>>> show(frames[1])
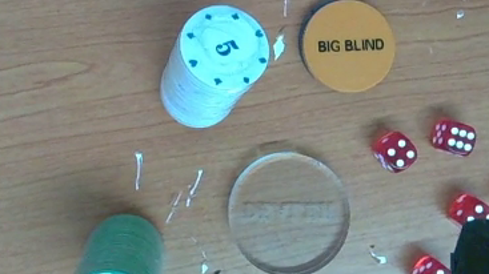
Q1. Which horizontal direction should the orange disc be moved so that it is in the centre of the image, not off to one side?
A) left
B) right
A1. A

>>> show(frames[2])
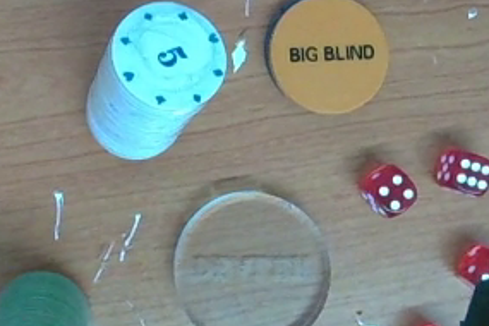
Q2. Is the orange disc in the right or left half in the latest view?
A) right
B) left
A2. A

